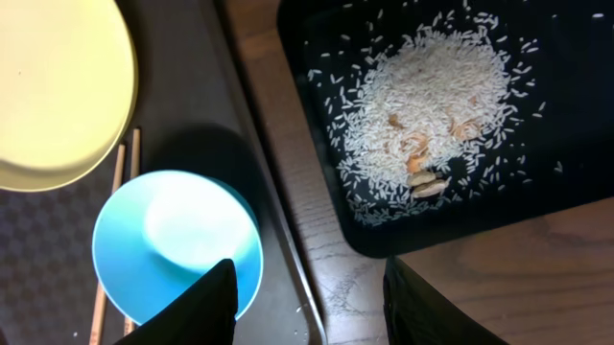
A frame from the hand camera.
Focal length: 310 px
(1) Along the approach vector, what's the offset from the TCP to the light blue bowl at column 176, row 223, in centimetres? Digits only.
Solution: 14.2
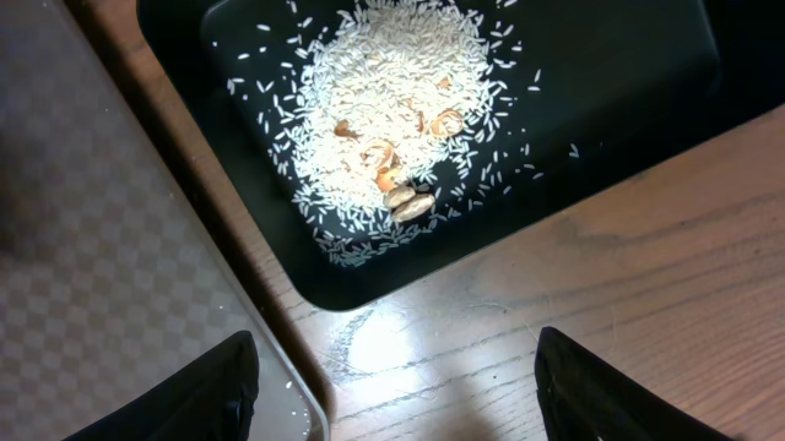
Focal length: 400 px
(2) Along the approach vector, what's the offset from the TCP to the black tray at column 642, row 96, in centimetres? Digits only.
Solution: 15.9
